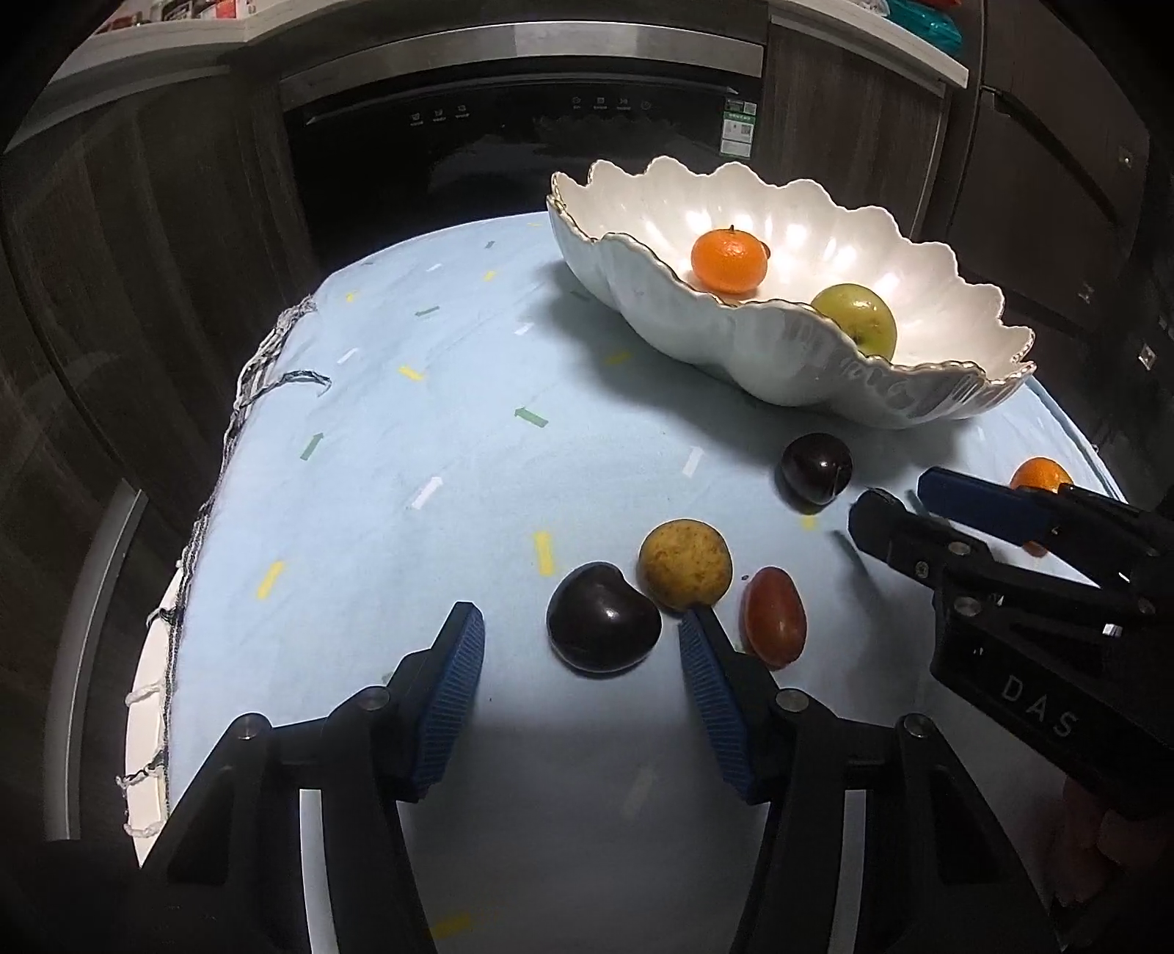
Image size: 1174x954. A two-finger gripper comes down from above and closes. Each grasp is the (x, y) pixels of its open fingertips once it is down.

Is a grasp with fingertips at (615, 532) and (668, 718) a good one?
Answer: No

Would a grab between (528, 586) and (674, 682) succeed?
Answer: Yes

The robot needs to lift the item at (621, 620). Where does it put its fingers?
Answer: [[577, 539], [628, 728]]

